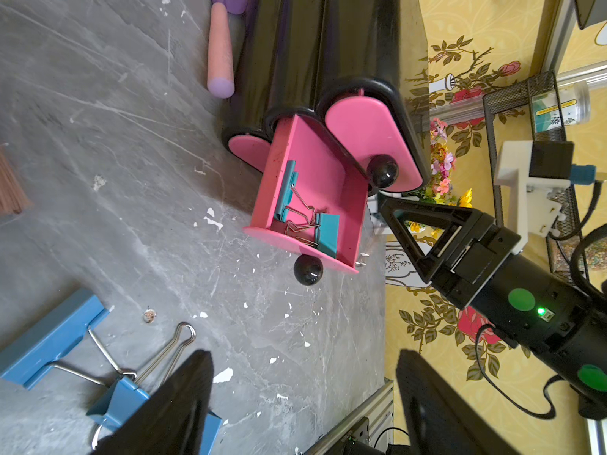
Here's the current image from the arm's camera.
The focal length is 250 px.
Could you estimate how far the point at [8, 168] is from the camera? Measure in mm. 140 millimetres, roughly.
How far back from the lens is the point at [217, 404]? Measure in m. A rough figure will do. Its depth is about 0.26 metres.
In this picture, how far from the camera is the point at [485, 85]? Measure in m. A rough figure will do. The depth is 0.68 metres.
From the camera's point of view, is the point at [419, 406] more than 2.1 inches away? Yes
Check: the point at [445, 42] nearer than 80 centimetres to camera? Yes
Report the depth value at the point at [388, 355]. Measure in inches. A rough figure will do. Its depth is about 29 inches.
